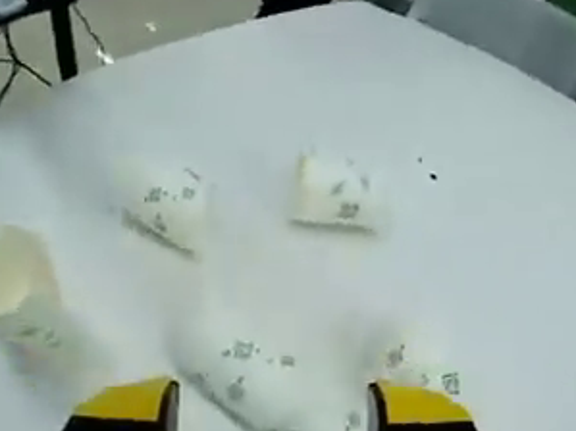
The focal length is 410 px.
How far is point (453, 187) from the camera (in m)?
0.453
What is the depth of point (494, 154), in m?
0.522
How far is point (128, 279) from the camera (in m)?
0.320
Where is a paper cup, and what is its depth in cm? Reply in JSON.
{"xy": [334, 189], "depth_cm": 34.6}
